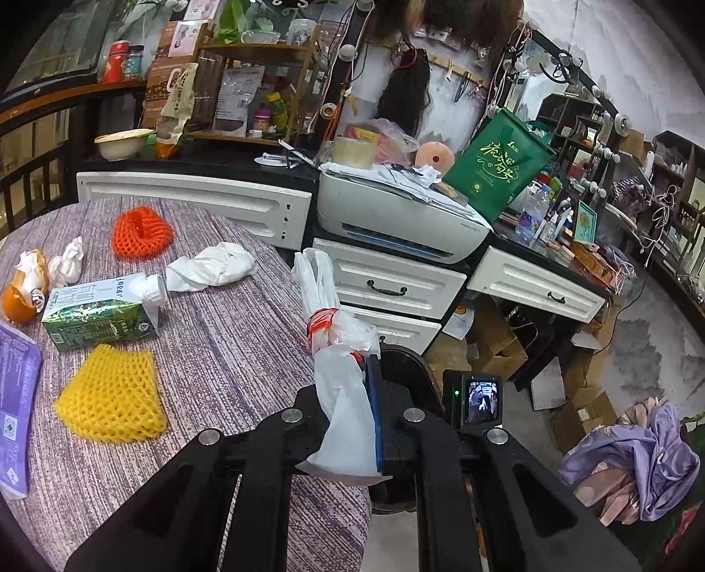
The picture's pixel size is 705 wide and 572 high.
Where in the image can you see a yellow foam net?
[112, 396]

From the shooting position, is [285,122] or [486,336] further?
[486,336]

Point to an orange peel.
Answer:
(20, 294)

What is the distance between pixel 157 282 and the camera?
0.184 metres

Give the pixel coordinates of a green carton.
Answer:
(103, 310)

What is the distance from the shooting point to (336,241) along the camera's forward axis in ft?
2.123

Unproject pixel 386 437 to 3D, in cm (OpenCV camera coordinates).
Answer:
(1.0, 4.2, 7.2)

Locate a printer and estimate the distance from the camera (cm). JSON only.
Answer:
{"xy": [397, 219], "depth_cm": 56.9}

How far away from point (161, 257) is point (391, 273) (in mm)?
544

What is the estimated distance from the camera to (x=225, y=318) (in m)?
0.244

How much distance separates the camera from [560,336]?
1.052 m

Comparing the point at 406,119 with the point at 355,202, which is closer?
the point at 355,202

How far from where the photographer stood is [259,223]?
1.939 feet

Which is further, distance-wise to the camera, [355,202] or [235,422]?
[355,202]

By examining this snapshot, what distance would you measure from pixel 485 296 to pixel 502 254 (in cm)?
55.2

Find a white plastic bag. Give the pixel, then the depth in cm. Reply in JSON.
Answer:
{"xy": [331, 352], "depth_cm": 10.3}

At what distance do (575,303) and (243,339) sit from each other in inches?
44.55

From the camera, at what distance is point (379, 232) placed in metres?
0.627

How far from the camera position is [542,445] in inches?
38.81

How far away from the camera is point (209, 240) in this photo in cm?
33.8

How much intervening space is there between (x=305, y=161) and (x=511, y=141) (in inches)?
22.22

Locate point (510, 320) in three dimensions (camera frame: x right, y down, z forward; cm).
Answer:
(77.7, 12.2, 118.1)

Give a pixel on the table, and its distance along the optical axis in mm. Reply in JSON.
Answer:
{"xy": [229, 334], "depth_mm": 232}
